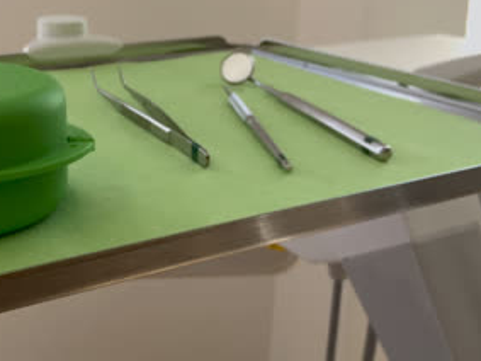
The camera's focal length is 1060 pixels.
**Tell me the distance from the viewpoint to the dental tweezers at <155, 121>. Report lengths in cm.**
approximately 44.1 centimetres

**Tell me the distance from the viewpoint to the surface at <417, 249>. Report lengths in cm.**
approximately 52.8 centimetres

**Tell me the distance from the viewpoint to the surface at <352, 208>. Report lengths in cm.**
approximately 37.3 centimetres

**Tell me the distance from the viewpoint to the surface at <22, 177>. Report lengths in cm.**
approximately 35.1 centimetres

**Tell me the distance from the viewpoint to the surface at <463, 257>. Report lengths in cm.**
approximately 52.6 centimetres

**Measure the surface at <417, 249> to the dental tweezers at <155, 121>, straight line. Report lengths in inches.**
approximately 6.7 inches

